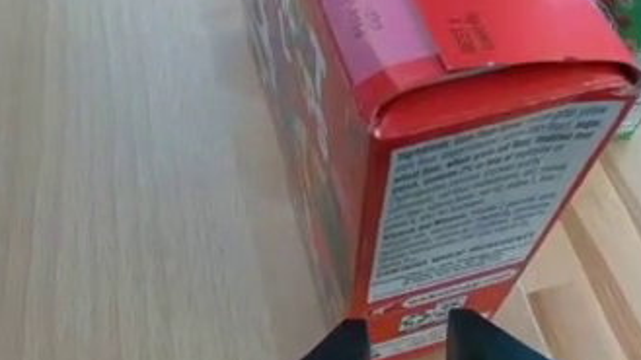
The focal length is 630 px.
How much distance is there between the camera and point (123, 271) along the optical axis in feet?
0.67

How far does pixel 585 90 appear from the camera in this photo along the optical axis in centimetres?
8.6

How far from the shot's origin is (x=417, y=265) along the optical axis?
0.12 m

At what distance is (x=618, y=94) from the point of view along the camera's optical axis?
8.8 centimetres

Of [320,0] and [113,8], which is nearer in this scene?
[320,0]

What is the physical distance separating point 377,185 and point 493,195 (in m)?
0.02

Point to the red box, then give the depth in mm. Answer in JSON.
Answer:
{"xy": [437, 71], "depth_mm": 84}

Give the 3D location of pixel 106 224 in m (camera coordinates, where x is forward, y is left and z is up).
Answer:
(0.215, 0.071, -0.015)

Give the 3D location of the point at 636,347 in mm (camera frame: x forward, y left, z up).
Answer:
(337, -176, -93)

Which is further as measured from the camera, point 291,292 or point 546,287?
point 546,287

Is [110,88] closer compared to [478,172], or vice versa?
[478,172]

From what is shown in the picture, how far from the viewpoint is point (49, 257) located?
20.8 centimetres

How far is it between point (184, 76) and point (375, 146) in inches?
7.07

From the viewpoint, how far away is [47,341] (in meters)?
0.19

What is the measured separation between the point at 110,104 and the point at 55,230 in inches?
2.15

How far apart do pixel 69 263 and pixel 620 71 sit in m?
0.18

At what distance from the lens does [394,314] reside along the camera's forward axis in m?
0.14

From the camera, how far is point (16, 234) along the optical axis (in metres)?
0.21
